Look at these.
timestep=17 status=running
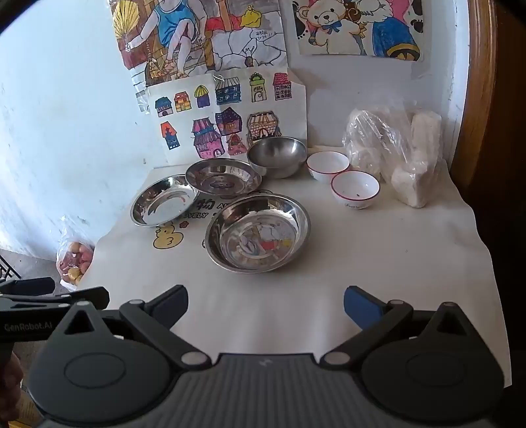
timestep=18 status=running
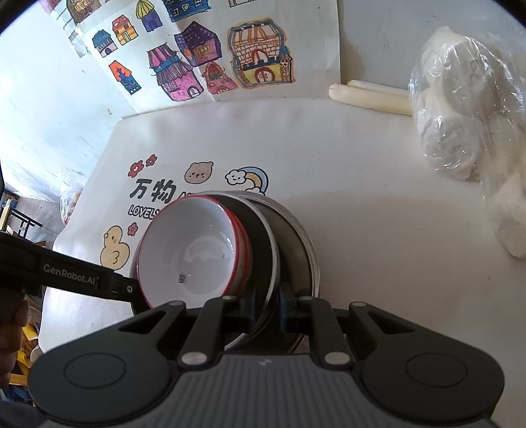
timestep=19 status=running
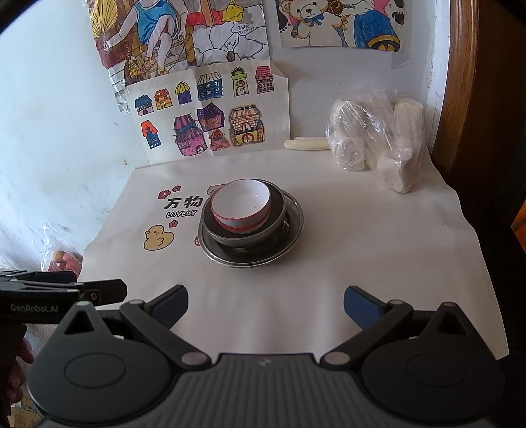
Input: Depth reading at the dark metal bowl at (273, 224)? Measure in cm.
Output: 33.1 centimetres
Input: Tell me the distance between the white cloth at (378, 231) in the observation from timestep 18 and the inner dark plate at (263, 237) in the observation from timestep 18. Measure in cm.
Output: 11.9 centimetres
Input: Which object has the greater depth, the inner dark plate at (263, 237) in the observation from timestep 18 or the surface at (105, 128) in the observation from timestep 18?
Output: the surface at (105, 128) in the observation from timestep 18
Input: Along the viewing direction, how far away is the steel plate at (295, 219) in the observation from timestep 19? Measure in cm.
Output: 37.3 centimetres
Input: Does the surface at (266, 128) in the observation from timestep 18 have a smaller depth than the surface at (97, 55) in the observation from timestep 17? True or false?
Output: true
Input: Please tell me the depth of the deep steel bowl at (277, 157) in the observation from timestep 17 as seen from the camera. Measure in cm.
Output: 51.7 centimetres
